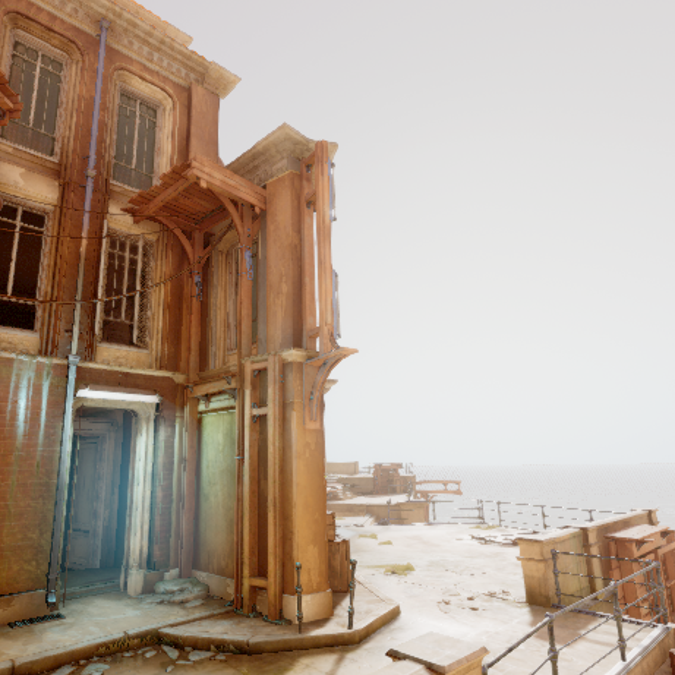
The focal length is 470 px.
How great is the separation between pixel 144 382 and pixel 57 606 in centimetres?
438

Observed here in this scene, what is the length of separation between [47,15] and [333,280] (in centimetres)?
873

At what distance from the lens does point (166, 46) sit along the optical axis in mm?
11780

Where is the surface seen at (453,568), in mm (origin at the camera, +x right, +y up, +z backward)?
(2898, -5938, -12010)

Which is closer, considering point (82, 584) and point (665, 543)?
point (82, 584)

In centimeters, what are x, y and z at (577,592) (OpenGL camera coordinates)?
(496, -534, -999)

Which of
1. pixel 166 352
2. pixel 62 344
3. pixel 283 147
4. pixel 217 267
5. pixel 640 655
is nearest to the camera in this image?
pixel 640 655

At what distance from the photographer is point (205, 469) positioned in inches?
385

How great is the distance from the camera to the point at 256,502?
830cm

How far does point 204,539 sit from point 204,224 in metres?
7.12

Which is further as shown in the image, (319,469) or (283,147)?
(283,147)

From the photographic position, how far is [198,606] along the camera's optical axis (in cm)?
812

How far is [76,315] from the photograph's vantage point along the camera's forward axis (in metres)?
8.91

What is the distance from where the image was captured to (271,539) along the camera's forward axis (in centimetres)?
770

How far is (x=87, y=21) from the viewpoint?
10614mm

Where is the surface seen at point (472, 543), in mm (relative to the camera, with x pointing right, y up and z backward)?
(4420, -6929, -15781)

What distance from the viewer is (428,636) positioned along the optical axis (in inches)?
158

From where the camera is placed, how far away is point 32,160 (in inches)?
370

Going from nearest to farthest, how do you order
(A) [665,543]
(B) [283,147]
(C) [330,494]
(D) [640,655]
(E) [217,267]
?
1. (D) [640,655]
2. (B) [283,147]
3. (E) [217,267]
4. (A) [665,543]
5. (C) [330,494]

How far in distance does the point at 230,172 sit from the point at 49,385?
5.45 metres

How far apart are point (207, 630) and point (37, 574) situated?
3.25m

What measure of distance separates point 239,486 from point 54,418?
3.69m

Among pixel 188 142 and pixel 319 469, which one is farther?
pixel 188 142
